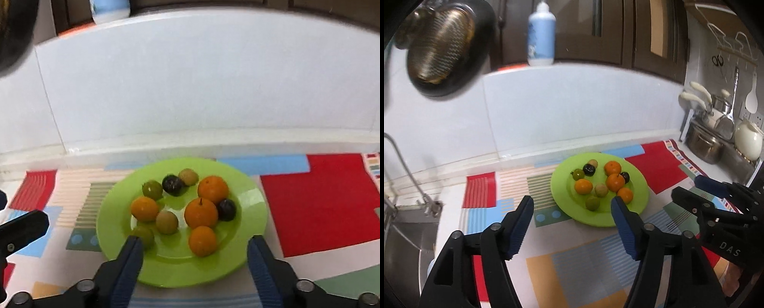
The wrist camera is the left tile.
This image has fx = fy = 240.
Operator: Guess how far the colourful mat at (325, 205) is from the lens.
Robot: It's about 28.9cm away.
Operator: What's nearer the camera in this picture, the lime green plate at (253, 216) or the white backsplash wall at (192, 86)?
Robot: The lime green plate is closer to the camera.
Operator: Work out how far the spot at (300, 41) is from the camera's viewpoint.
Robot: 28.7cm, roughly.
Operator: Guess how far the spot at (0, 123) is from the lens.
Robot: Somewhere near 35.6cm.
